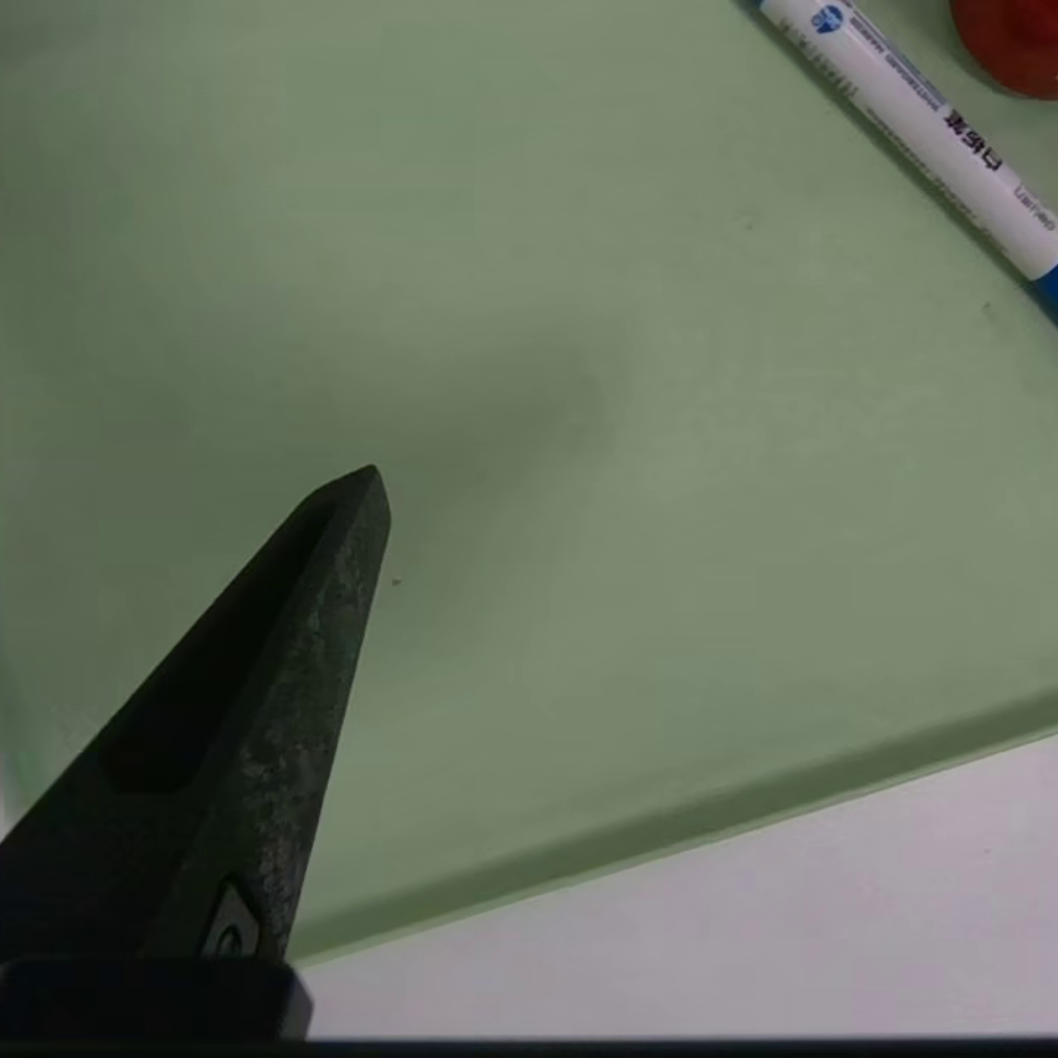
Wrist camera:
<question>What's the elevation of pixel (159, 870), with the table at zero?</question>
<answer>About 18.1 cm</answer>
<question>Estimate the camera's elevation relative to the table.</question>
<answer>About 24.9 cm</answer>
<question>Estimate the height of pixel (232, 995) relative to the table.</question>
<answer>About 19.1 cm</answer>
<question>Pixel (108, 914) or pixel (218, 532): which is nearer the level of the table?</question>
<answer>Pixel (218, 532)</answer>
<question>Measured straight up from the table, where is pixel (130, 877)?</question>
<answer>About 18.1 cm</answer>
